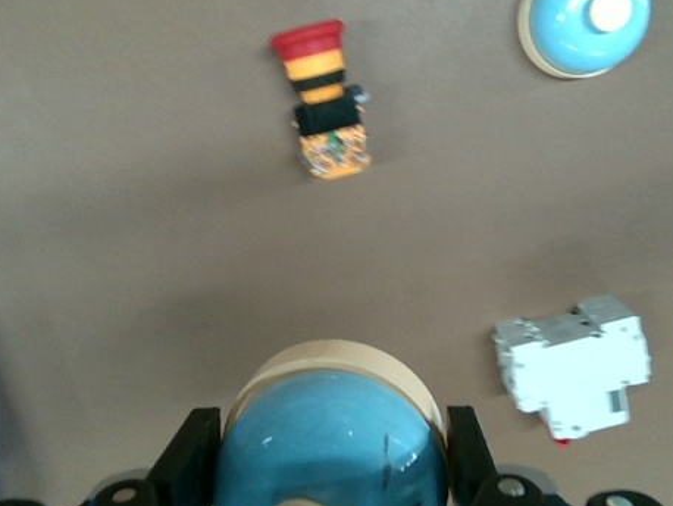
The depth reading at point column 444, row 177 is thirty-two centimetres.
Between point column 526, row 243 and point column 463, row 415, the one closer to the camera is point column 463, row 415.
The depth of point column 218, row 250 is thirty-four centimetres.
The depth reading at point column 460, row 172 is thirty-two centimetres.
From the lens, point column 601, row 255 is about thirty-four centimetres away.
